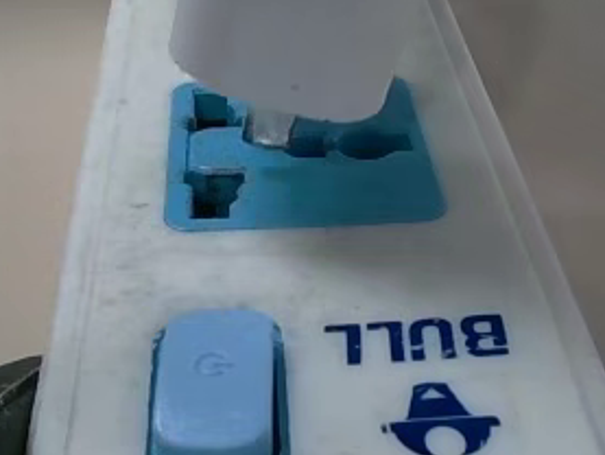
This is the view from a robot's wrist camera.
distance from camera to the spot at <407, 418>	7.4 centimeters
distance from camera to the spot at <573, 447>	7.2 centimeters
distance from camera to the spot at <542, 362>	7.8 centimeters
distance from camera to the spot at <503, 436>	7.3 centimeters
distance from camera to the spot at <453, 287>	8.5 centimeters
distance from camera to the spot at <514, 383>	7.7 centimeters
